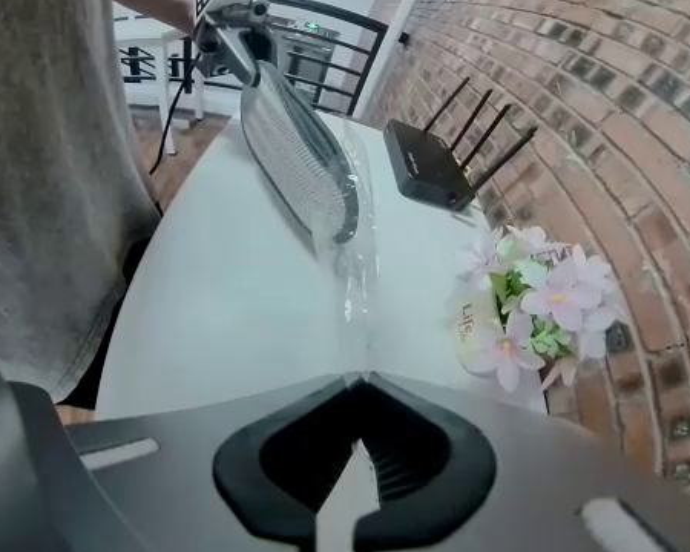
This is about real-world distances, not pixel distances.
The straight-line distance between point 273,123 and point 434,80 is 971 mm.
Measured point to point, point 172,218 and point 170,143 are 1406 mm apart.
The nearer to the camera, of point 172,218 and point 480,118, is point 172,218.
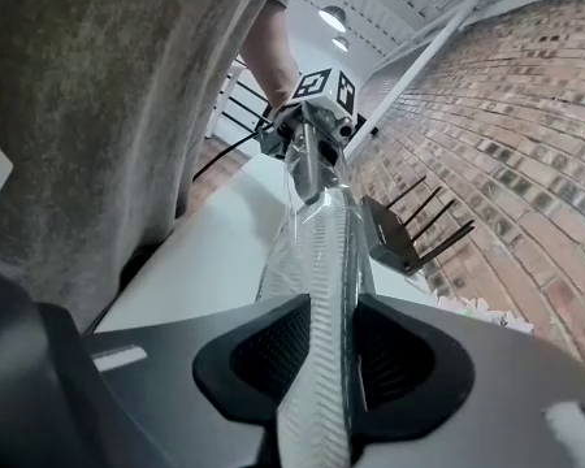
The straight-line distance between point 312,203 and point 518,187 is 586 mm.
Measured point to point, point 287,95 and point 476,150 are 717 mm apart.
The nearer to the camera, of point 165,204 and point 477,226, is point 165,204.
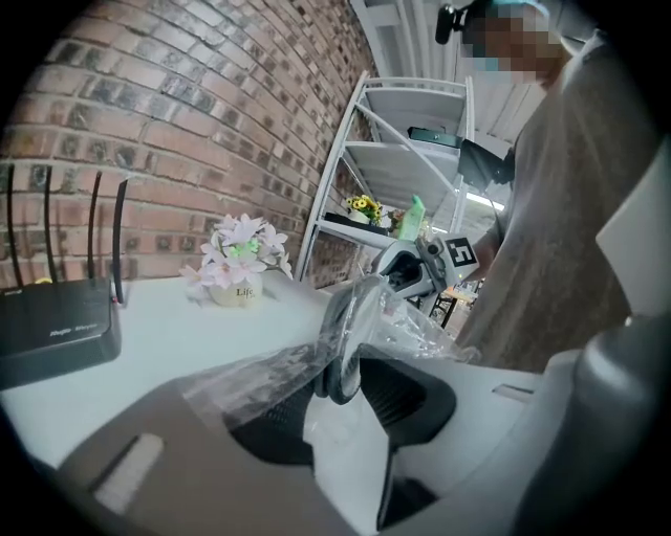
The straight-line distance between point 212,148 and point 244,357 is 485 mm.
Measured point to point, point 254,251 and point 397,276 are 281 mm apart.
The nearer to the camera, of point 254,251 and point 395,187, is point 254,251.
